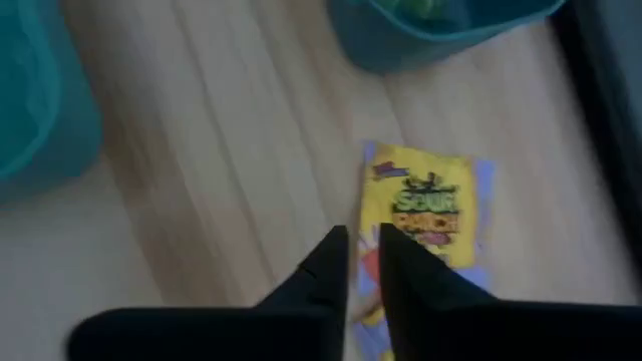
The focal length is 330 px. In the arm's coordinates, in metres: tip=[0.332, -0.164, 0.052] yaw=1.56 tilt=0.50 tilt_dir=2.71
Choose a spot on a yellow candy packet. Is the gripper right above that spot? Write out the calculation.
Yellow candy packet: pixel (426, 217)
Where the gripper would land: (319, 228)
Error right in the image ≈ 0.060 m
Error up in the image ≈ 0.006 m
Image right, in the arm's axes = (cos(yaw), sin(yaw)) = (cos(1.56), sin(1.56)) = (0.011, 1.000)
Image up, in the arm's axes = (-sin(yaw), cos(yaw)) = (-1.000, 0.011)
Move = error right * image right + error up * image up = 0.060 * (0.011, 1.000) + 0.006 * (-1.000, 0.011) = (-0.005, 0.060) m
New position = tip + move = (0.332, -0.164) + (-0.005, 0.060) = (0.327, -0.104) m
Distance to move = sqrt((-0.005)^2 + 0.060^2) = 0.060 m
Lined up (within 0.02 m)? 0.060 >= 0.02, so no
